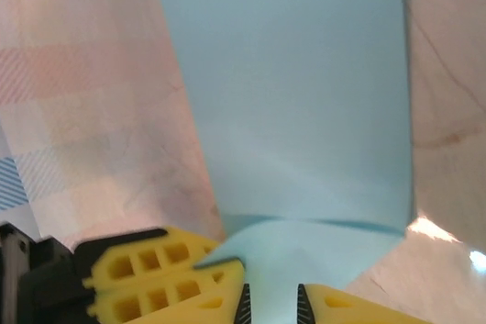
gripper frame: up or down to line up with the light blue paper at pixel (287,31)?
up

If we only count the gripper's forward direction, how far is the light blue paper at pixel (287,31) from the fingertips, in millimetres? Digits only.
55

